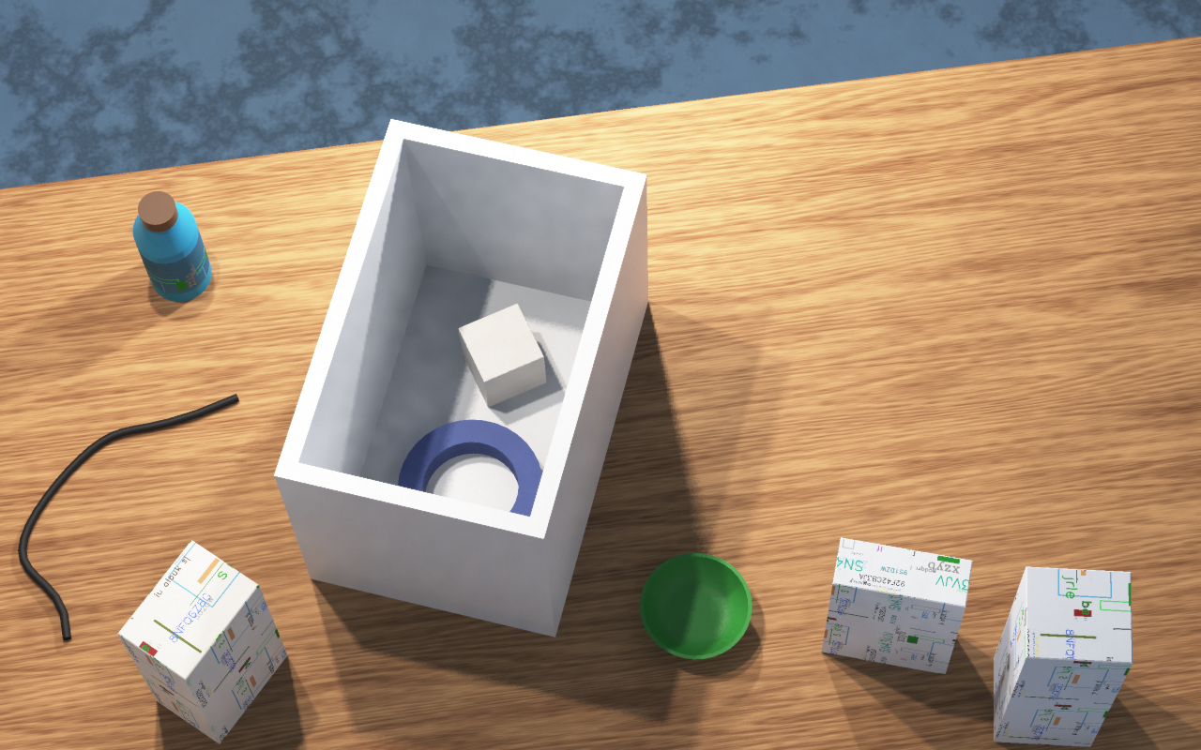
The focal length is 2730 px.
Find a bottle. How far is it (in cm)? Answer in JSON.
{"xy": [171, 247], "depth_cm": 218.0}
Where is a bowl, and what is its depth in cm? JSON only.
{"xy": [695, 606], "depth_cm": 213.9}
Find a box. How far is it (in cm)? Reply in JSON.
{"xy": [1062, 655], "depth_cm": 190.2}
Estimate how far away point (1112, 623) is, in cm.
191.1
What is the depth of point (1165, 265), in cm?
225.3
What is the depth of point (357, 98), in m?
3.23
